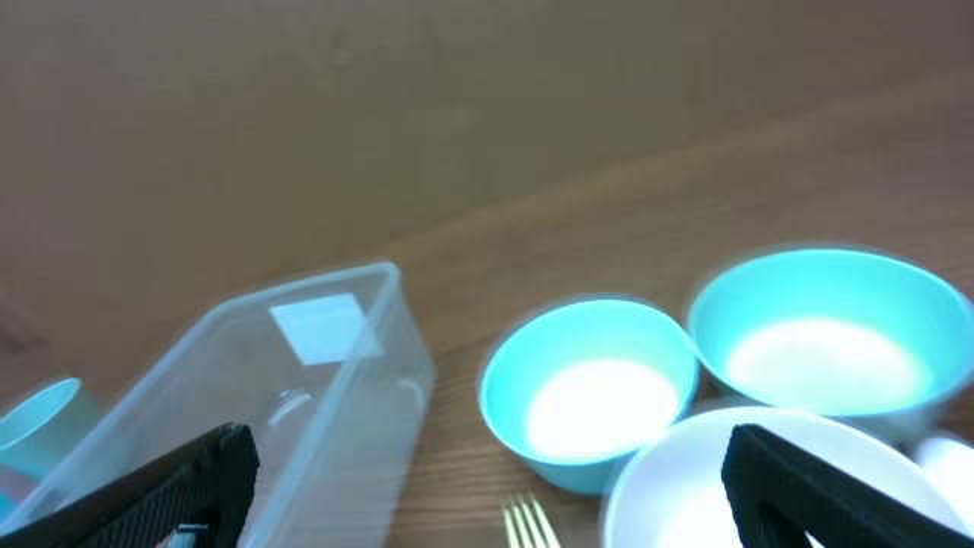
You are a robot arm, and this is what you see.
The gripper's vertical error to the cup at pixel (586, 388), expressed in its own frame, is 5.2 inches down.
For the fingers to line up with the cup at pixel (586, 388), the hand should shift 2.6 inches to the right.
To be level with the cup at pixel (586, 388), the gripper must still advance 7.5 inches.
